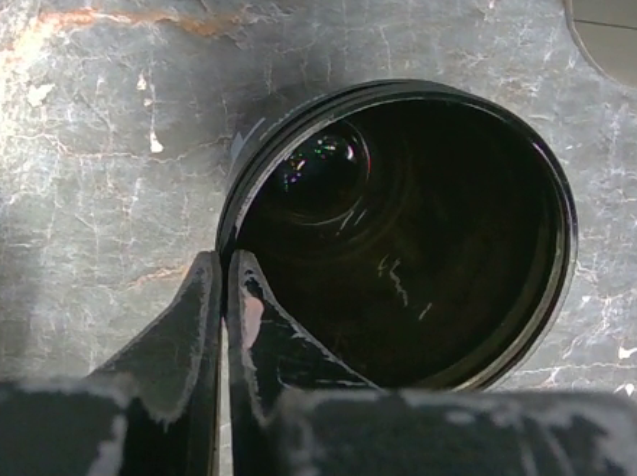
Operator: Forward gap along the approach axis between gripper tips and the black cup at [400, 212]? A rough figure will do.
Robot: About 4 cm, forward only.
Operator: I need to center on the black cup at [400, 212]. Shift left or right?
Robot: Confirmed: right.
